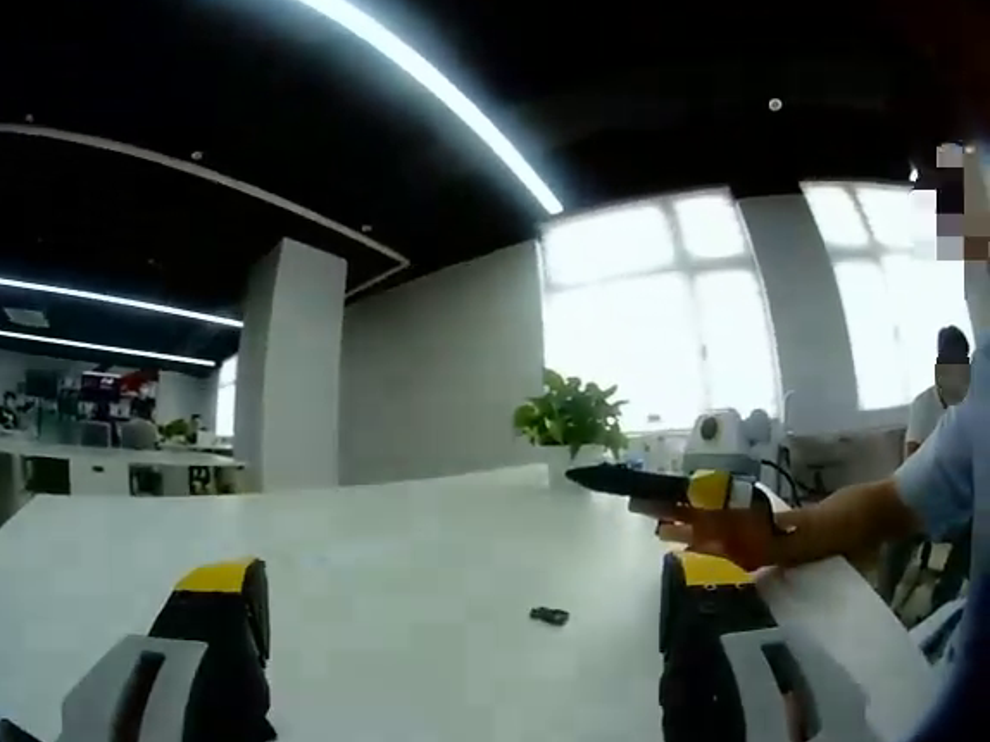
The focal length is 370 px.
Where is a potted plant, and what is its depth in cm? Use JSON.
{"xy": [573, 418], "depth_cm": 108.0}
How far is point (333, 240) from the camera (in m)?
3.27
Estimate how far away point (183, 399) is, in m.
4.76
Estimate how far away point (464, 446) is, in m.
3.05
